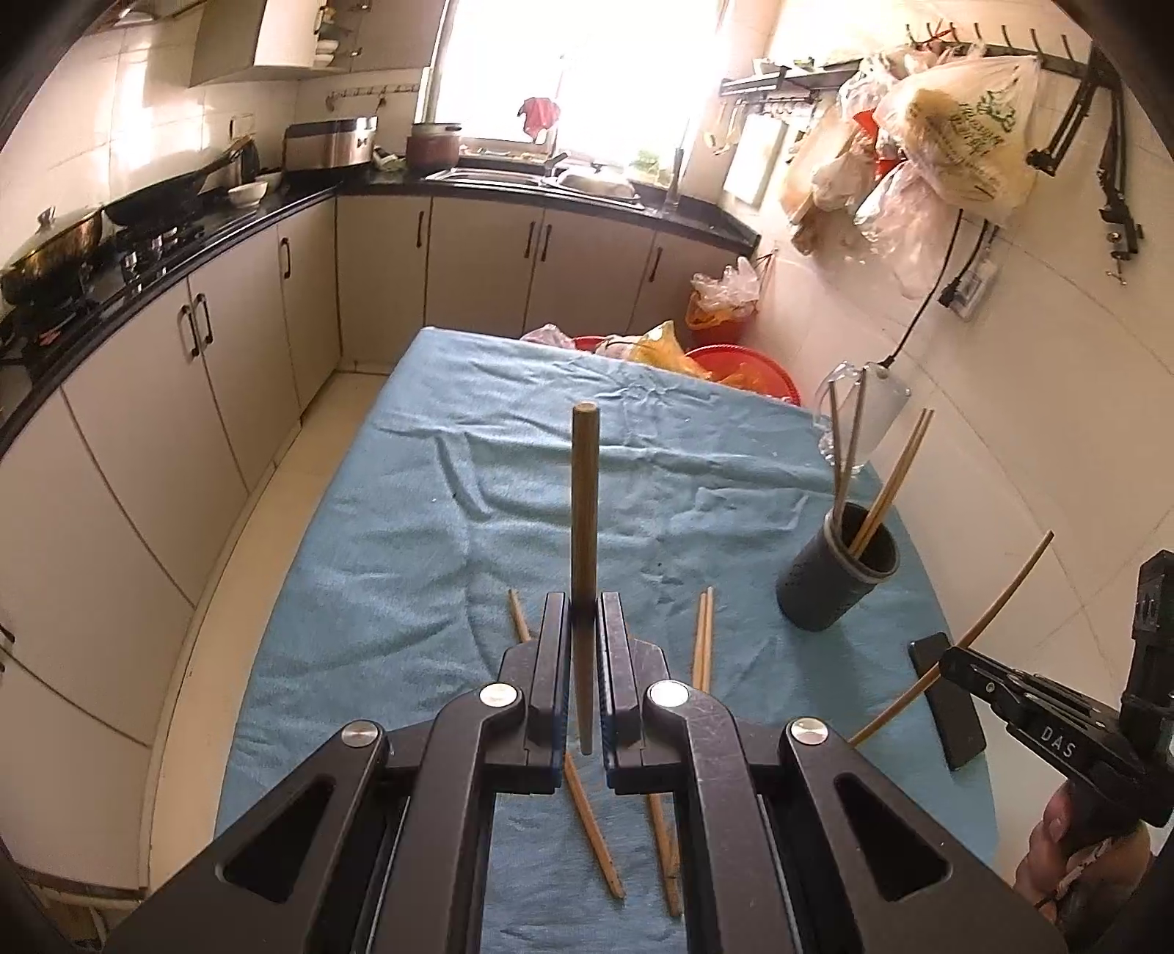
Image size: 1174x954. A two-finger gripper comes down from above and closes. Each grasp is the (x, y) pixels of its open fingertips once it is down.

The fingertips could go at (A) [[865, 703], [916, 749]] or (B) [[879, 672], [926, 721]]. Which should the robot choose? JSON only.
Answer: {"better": "B", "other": "misses"}

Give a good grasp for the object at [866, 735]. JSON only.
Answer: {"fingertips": [[905, 669], [910, 724]]}

